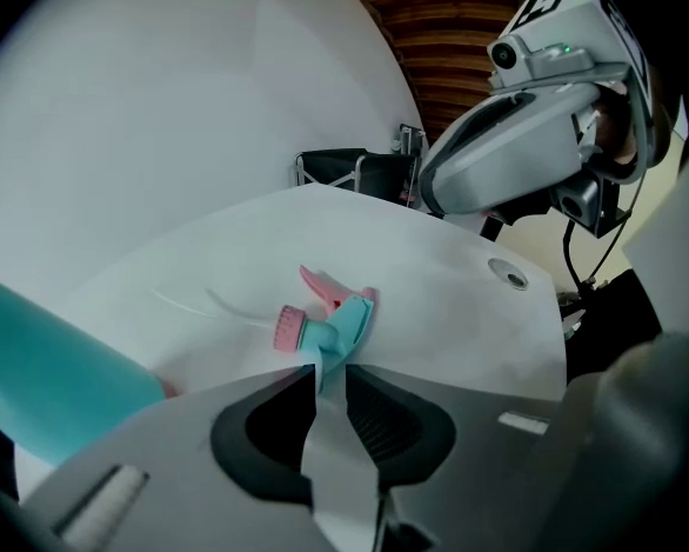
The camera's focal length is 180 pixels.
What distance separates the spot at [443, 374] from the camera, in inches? 3.9 in
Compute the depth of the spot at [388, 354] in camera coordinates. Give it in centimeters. 11.2 cm
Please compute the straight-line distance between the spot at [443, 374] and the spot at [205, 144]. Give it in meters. 1.149 m
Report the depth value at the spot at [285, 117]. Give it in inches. 32.7 in
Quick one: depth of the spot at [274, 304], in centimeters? 14.1 cm
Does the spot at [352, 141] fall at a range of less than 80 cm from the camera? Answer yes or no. no
